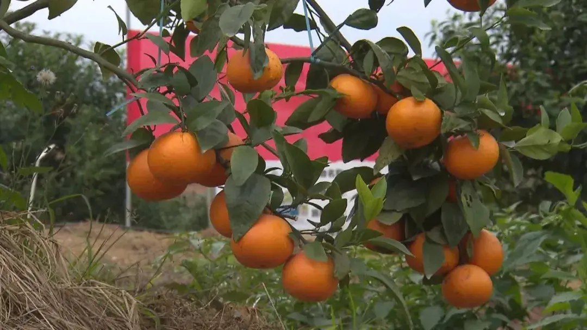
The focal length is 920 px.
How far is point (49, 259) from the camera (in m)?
1.27
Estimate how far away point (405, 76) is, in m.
1.21
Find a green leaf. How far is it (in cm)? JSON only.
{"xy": [246, 202], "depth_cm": 102.9}
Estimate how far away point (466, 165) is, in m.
1.19
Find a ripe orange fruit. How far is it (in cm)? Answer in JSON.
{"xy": [179, 158], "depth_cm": 102.3}
